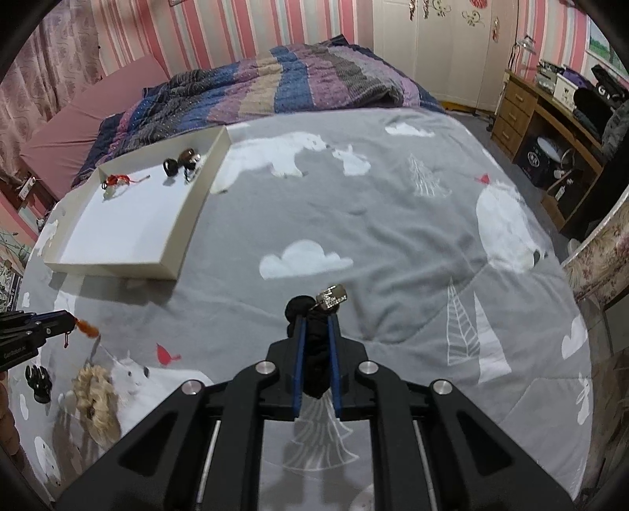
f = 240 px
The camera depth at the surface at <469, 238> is 21 cm.
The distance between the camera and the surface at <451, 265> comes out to 20 cm.
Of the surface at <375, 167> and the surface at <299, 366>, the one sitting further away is the surface at <375, 167>.
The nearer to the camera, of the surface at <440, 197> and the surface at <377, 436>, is the surface at <377, 436>.
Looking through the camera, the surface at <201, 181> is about 26 cm away.
